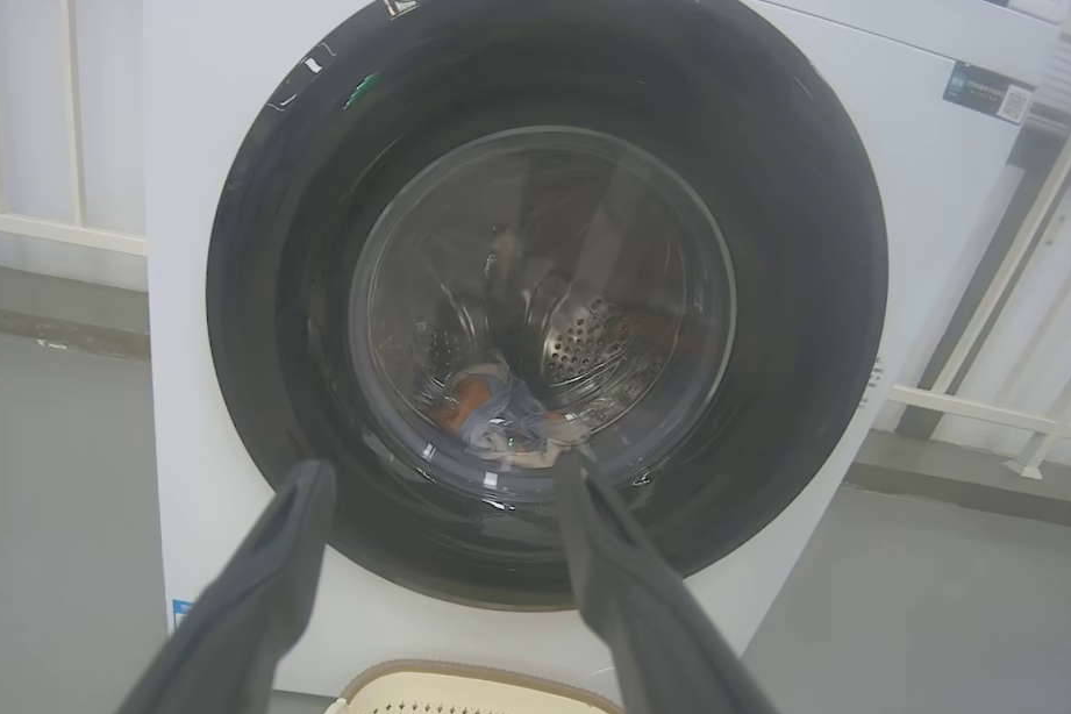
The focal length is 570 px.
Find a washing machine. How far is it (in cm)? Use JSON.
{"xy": [565, 197], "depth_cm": 40.1}
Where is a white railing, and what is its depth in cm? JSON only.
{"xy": [1056, 426], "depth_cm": 130.2}
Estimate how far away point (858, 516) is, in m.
1.226
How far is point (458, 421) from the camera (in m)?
0.518
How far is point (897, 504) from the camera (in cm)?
131.3
